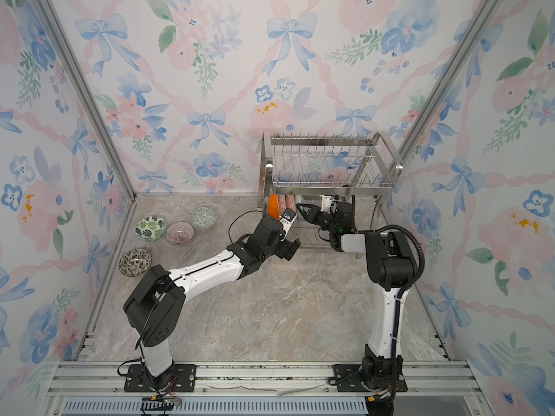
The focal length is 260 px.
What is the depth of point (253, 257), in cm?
63.5
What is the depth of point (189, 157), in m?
1.112
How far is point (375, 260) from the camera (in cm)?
61.7
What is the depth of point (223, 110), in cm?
95.8
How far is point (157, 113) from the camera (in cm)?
96.8
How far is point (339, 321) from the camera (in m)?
0.867
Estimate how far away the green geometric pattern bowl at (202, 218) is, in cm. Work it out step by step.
Actual size ≈ 11.4 cm
Endpoints: (193, 208), (212, 227)
Size in the image = sqrt((212 - 193)^2 + (227 - 208)^2) = 27 px
Distance = focal length * actual size / size in the image = 260 * 11.4 / 27 = 109.8 cm
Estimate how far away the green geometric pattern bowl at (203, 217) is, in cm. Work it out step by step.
Actual size ≈ 10.8 cm
Endpoints: (194, 226), (212, 208)
Size in the image = sqrt((212 - 194)^2 + (226 - 208)^2) = 25 px
Distance = focal length * actual size / size in the image = 260 * 10.8 / 25 = 112.3 cm
